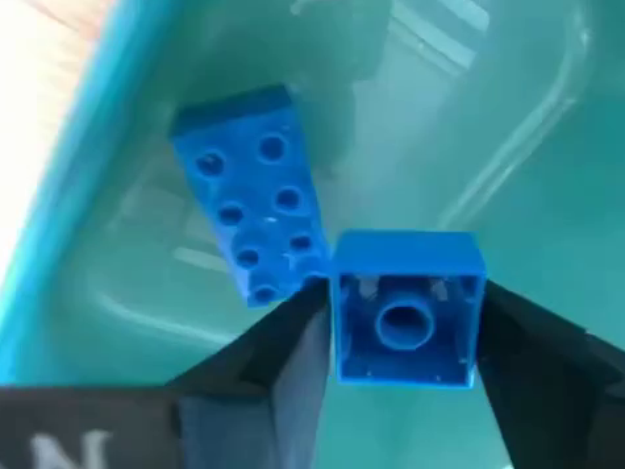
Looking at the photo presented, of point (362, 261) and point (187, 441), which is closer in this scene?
point (187, 441)

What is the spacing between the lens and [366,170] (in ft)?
0.489

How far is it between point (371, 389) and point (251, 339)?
0.117 meters

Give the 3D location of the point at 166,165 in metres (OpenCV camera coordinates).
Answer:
(-0.044, -0.021, 0.135)

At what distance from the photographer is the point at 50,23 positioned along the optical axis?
0.113 meters

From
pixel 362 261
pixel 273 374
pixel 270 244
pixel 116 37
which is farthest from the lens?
pixel 270 244

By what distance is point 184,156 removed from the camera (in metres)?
0.117

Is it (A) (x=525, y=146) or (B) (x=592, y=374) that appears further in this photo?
(A) (x=525, y=146)

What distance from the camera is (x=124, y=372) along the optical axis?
0.157 m

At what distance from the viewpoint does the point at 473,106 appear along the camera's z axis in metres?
0.141

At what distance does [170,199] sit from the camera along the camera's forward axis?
142 mm

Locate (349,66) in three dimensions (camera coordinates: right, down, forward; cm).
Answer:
(1.1, -5.1, 12.7)

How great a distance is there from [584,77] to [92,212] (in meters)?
0.163

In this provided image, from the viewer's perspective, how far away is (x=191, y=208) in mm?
145

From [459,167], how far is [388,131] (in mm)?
33

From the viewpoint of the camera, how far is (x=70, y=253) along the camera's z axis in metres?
0.144

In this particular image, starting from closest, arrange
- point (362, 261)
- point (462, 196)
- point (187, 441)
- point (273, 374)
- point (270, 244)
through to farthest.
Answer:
point (187, 441) → point (273, 374) → point (362, 261) → point (270, 244) → point (462, 196)

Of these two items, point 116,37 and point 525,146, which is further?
point 525,146

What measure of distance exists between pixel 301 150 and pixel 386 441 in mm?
118

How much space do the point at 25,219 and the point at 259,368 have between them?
117 mm

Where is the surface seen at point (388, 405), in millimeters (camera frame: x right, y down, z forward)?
(31, 68, 168)

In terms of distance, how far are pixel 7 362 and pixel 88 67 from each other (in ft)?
0.268

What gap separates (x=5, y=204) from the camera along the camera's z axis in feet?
0.456
